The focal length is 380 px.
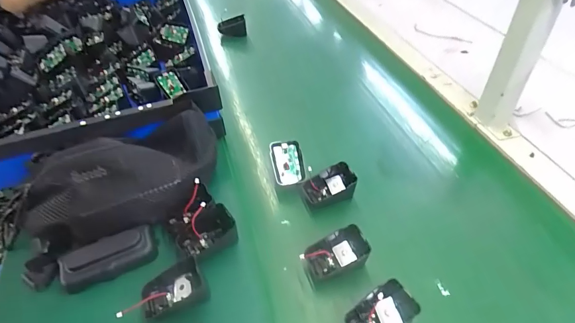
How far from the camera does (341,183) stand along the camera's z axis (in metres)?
0.524

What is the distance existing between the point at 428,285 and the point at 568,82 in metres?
0.500

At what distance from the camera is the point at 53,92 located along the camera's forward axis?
0.693 m

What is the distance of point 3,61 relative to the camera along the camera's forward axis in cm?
73.8

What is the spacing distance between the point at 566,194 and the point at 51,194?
2.194ft

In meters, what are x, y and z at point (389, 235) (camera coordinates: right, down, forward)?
(0.132, 0.096, 0.492)

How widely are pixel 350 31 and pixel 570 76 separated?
0.638 meters

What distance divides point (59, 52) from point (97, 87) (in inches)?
4.22

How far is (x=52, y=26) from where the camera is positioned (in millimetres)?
803

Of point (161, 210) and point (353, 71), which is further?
point (353, 71)

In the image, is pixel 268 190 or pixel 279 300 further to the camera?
pixel 268 190

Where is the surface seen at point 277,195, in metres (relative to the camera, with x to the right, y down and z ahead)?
(-0.013, 0.048, 0.532)

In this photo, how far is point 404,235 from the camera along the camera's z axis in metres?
0.497

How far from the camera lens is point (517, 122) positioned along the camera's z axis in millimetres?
619

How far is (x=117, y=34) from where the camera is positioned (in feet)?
2.553

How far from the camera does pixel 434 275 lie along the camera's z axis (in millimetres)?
467

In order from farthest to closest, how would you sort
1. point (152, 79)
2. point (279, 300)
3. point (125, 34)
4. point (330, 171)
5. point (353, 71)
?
point (353, 71)
point (125, 34)
point (152, 79)
point (330, 171)
point (279, 300)

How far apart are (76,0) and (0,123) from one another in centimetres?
39.8

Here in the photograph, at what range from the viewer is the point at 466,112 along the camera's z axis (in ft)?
2.120

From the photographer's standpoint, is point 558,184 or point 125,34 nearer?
point 558,184

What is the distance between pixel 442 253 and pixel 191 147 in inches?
14.26

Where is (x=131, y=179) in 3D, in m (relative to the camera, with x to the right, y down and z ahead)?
(-0.194, 0.022, 0.471)

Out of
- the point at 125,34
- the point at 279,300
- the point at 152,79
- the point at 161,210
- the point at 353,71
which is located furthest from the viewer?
the point at 353,71
